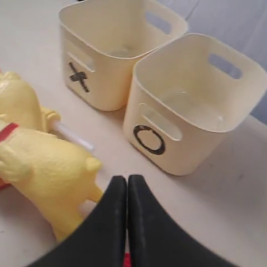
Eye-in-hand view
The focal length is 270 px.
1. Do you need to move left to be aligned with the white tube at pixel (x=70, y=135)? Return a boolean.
true
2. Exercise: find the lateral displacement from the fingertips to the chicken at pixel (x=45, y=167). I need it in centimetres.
left: 8.5
